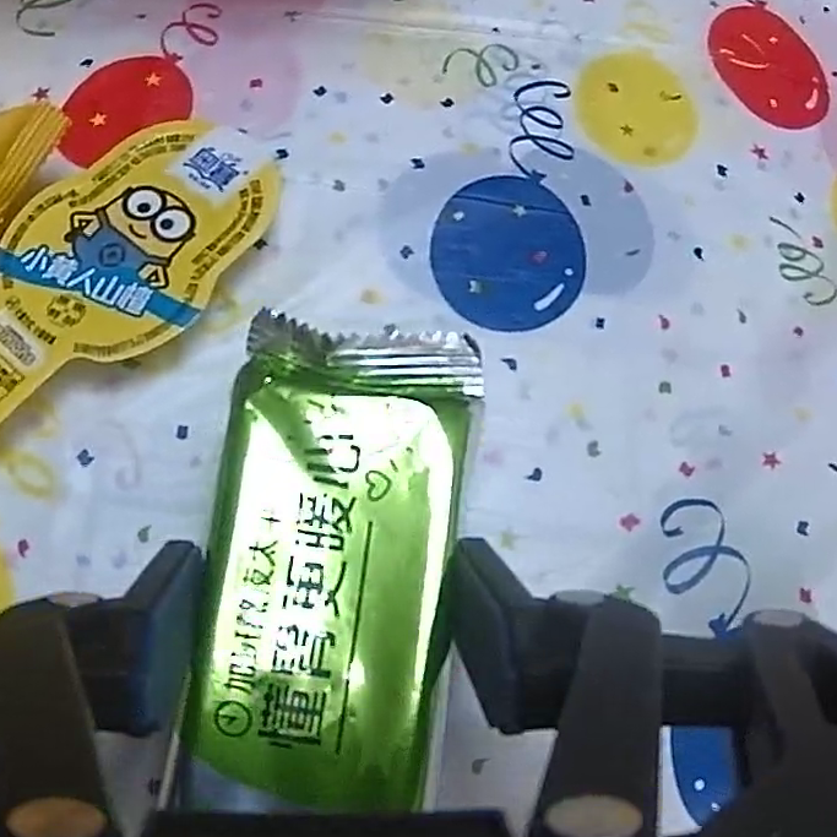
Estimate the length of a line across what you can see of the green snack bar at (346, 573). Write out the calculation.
Physical size ≈ 3.6 cm
Edges: (209, 556), (441, 586)
Size in the image = √((441 - 209)² + (586 - 556)²) = 234 px
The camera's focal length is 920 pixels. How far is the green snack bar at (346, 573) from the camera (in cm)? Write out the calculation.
Depth = focal length · physical size / size in the image = 920 · 3.6 / 234 = 14.2 cm
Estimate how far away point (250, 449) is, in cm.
14.7
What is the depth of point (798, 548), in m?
0.19
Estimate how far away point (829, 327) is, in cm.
21.4
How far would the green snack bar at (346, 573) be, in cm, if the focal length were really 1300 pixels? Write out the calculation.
Depth = focal length · physical size / size in the image = 1300 · 3.6 / 234 = 20.0 cm
